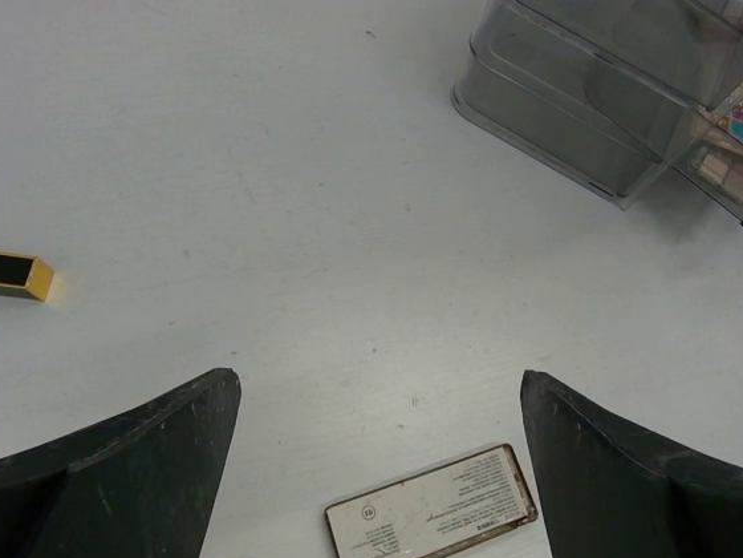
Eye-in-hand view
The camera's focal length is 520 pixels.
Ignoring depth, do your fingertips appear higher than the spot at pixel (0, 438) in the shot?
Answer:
yes
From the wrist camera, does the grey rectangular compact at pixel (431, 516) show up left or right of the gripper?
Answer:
right
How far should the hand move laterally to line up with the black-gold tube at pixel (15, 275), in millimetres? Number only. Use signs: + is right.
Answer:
-236
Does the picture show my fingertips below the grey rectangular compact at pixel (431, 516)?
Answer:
no
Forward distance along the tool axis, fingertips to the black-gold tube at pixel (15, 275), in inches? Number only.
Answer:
5.7
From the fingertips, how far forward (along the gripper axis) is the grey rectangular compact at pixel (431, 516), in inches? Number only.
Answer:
1.4
